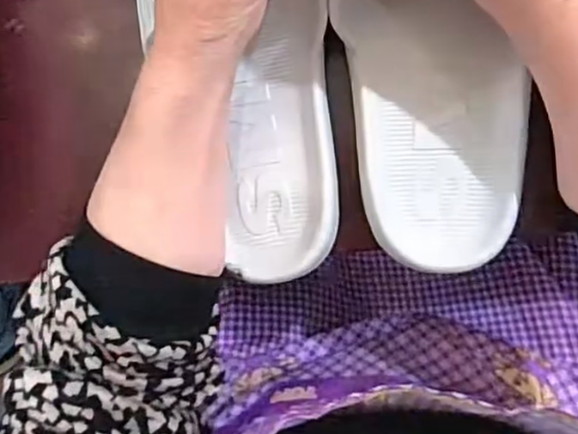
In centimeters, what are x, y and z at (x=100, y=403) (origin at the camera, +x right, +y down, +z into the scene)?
(-9.1, 8.7, 31.9)

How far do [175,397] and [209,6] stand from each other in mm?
202

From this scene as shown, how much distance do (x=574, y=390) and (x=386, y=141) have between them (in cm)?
29.0

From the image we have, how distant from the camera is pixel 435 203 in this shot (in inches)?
13.77

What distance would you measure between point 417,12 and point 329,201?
4.38 inches

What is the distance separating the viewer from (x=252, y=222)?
0.365 m

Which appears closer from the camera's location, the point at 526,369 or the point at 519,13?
the point at 519,13

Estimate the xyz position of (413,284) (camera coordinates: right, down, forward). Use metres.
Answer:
(0.109, 0.055, 0.585)

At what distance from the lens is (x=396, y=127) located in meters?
0.348

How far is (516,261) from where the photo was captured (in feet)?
1.901

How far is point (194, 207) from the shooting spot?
1.060 ft

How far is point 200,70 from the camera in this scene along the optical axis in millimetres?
282

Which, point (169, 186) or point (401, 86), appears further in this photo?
point (401, 86)

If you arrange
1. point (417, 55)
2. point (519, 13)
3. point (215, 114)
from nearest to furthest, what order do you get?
point (519, 13), point (215, 114), point (417, 55)

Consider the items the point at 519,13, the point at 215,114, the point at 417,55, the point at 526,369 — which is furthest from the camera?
the point at 526,369

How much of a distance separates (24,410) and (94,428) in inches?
1.51

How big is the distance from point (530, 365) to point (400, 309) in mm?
109

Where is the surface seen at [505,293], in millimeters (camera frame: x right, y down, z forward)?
(185, 61, 576)

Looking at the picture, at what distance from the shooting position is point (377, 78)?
34.4 cm

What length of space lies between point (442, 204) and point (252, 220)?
0.103 meters

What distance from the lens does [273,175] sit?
36.3 cm

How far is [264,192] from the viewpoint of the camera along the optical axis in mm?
365

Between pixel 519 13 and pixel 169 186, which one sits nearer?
pixel 519 13
